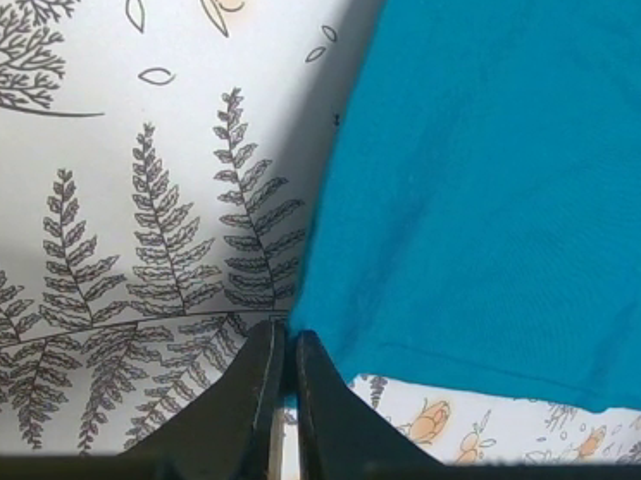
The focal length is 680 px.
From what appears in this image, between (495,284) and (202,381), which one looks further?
(495,284)

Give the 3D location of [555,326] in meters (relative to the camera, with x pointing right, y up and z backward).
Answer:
(0.088, -0.032, -0.256)

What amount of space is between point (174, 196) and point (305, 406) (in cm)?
5.8

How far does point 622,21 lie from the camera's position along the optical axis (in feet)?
0.67

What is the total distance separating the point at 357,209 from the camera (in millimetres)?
167

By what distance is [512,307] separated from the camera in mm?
233

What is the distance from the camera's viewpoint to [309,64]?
145 mm

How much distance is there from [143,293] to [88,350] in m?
0.02

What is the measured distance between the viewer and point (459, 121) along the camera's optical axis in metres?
0.18

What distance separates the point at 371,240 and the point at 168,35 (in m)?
0.07

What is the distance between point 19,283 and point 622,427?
1.034 feet

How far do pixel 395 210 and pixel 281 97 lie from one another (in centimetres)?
4.8

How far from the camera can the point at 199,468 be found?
0.237 ft

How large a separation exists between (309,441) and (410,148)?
104 millimetres

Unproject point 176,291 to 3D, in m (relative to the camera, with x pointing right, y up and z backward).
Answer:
(-0.032, -0.011, -0.147)

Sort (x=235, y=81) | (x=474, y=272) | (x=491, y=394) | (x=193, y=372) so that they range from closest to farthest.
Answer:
(x=235, y=81)
(x=193, y=372)
(x=474, y=272)
(x=491, y=394)

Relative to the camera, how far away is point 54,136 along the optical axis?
119mm

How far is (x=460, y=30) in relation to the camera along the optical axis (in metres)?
0.17

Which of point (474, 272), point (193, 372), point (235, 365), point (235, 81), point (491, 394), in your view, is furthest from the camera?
point (491, 394)

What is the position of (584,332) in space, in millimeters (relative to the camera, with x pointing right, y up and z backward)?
(105, -37, -272)

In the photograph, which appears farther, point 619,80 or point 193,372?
point 619,80

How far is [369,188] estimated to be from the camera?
16.8cm

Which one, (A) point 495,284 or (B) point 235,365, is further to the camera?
(A) point 495,284
